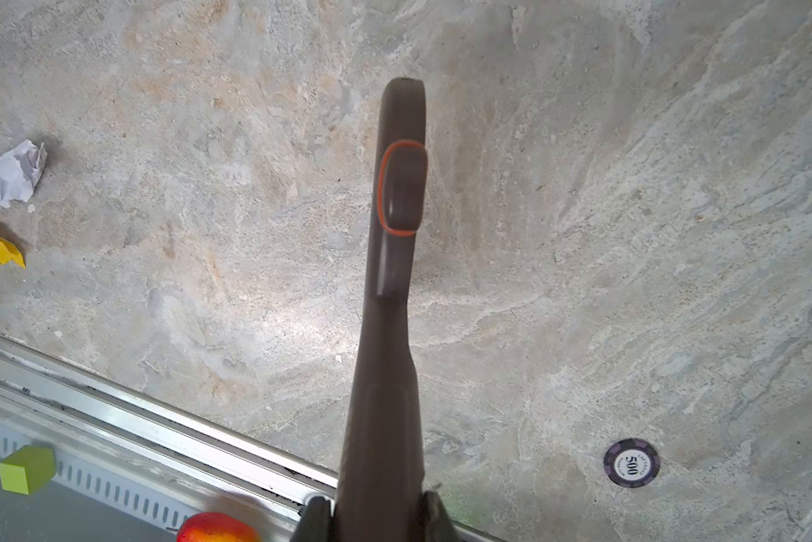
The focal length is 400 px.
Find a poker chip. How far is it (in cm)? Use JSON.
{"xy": [632, 464], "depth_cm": 31.4}
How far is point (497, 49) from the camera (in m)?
0.270
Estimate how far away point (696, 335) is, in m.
0.288
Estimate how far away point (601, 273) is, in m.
0.290
